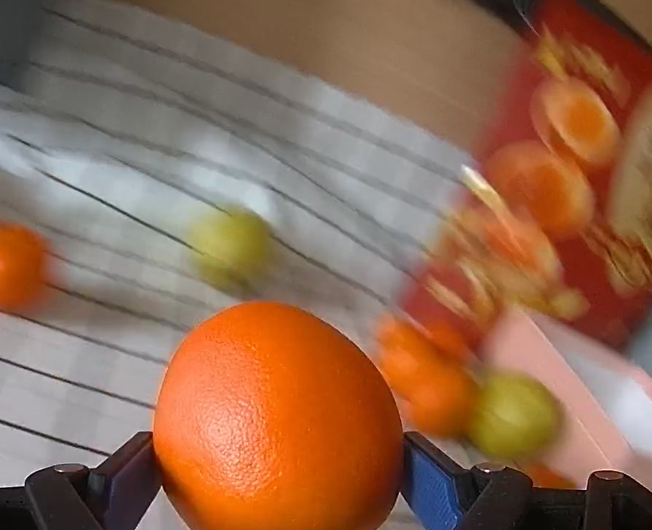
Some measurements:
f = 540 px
Compared with point (561, 525), is point (435, 362) closer to the camera? Yes or no?
Answer: No
Compared with point (420, 352), is point (443, 223) closer to the camera? Yes or no?
Answer: No
Compared with point (384, 221), is point (65, 179) closer to the camera? Yes or no?
Answer: Yes
What is the distance between the camera and point (256, 155)?
Answer: ~439 millimetres
Using depth, how far is point (443, 223) from point (384, 221)?
Answer: ~67 millimetres
Say how far point (561, 525) is from point (256, 155).
Answer: ~394 millimetres
